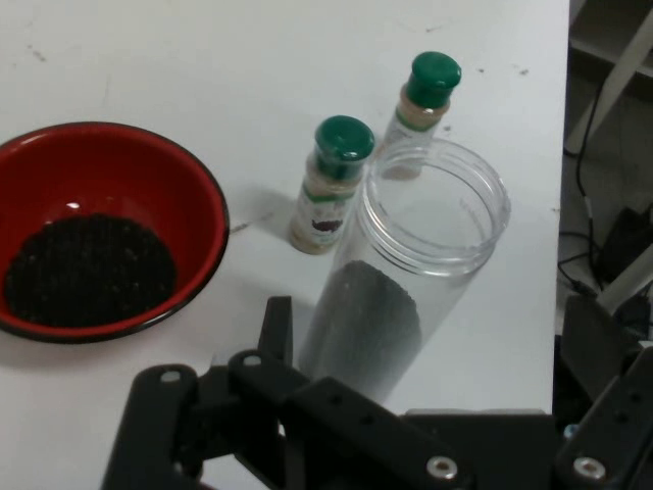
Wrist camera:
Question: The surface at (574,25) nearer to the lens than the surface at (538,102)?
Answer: No

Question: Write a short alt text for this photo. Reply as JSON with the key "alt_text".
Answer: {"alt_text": "A red bowl of dark contents, a clear open jar and two green-capped bottles on a white table, with black gripper parts in front"}

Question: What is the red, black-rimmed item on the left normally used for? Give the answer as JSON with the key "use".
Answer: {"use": "holding or serving food"}

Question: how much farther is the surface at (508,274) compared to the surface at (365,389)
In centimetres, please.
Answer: 12.9 centimeters

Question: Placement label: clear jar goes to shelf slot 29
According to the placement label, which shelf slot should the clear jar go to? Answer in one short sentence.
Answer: The clear jar should go to shelf slot 29.

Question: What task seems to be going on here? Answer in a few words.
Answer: Handling a clear container

